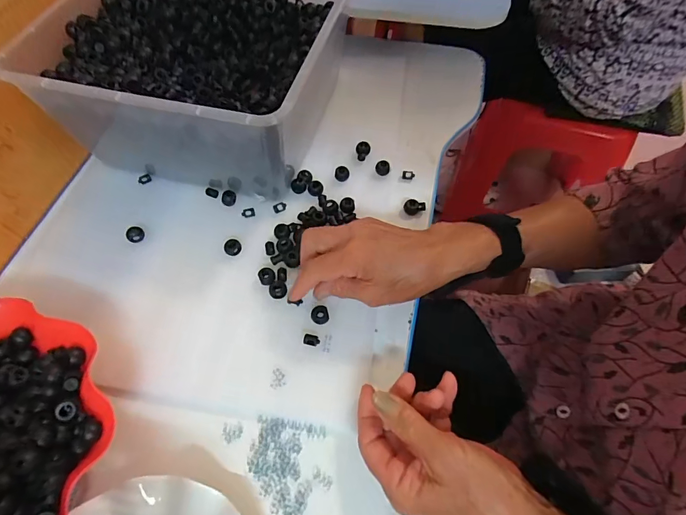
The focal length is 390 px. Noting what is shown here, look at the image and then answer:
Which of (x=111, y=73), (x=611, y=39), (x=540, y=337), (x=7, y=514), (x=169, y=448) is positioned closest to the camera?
(x=7, y=514)

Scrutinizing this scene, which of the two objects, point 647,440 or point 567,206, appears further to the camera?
point 567,206

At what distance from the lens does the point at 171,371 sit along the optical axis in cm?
36.7

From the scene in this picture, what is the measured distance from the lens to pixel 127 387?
0.356m

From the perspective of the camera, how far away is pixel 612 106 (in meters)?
0.706

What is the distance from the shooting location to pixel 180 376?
366 mm

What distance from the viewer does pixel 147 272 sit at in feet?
1.344

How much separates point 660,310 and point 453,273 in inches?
5.72

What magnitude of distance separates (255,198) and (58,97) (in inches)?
8.02

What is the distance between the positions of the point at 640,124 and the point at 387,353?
2.407ft

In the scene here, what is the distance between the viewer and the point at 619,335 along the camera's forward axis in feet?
1.095

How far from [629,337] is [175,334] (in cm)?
40.1

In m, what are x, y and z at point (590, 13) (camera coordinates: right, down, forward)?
(0.368, -0.363, 0.599)

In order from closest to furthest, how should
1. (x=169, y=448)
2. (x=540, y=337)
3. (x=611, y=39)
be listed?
(x=169, y=448), (x=540, y=337), (x=611, y=39)

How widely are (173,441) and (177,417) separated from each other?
0.77 inches

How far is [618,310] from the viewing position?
33.9 cm

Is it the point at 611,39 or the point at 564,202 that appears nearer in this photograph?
the point at 564,202

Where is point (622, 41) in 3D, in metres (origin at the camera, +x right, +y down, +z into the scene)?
(0.430, -0.334, 0.624)

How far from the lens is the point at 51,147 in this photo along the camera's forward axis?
17.88 inches

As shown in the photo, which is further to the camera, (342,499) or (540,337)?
(540,337)

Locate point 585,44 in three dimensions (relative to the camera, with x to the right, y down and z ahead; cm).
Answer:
(38.9, -34.3, 64.8)

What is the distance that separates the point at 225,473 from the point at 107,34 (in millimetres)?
456

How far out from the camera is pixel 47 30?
0.402m
